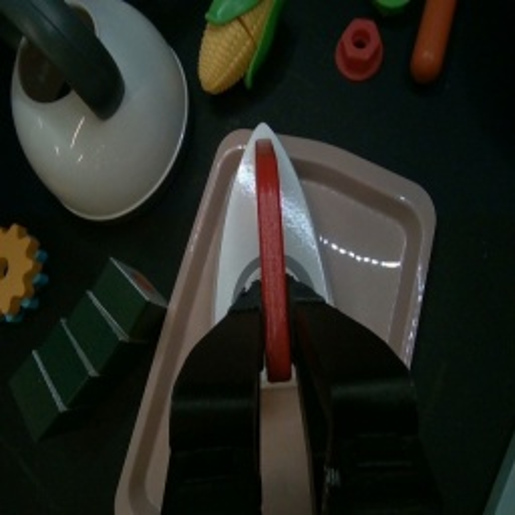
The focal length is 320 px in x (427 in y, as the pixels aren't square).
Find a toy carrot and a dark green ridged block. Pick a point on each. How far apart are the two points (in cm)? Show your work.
Toy carrot: at (433, 35), depth ≈ 20.1 cm
Dark green ridged block: at (81, 353), depth ≈ 18.9 cm
Offset across the image ≈ 26.6 cm
Depth offset = 20.1 − 18.9 = 1.2 cm
Straight-line distance = √(offset across the image² + depth offset²) = √(26.6² + 1.2²) = 26.6 cm
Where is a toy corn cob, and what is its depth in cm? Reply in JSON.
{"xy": [242, 41], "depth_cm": 21.1}
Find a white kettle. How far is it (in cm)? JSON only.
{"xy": [89, 111], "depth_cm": 18.4}
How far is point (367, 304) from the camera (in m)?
0.20
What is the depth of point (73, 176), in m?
0.20
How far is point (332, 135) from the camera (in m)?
0.22
